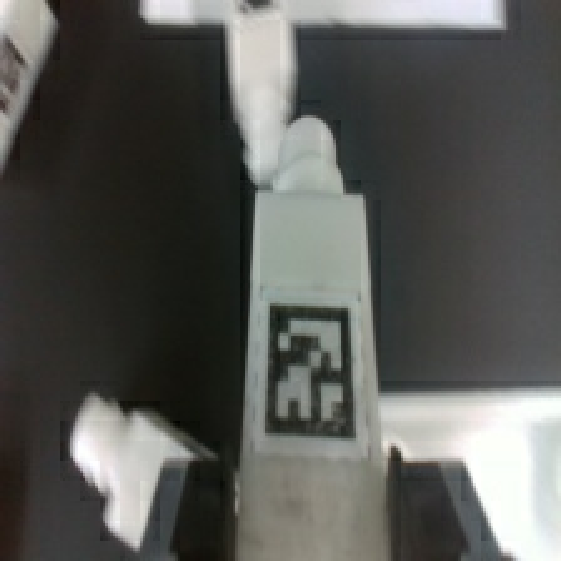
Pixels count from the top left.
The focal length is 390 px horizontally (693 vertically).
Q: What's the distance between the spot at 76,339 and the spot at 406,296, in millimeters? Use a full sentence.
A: Measured in 3D, the distance from the spot at 76,339 to the spot at 406,296 is 178 millimeters.
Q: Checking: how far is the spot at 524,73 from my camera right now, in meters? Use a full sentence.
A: The estimated depth of the spot at 524,73 from the camera is 0.231 meters.
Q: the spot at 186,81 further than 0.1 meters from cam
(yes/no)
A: Yes.
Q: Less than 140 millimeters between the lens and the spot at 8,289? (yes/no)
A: No.
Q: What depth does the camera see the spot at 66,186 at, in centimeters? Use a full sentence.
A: The distance between the lens and the spot at 66,186 is 22.2 centimeters.
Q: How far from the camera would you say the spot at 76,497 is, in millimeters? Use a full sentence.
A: The camera is separated from the spot at 76,497 by 203 millimeters.
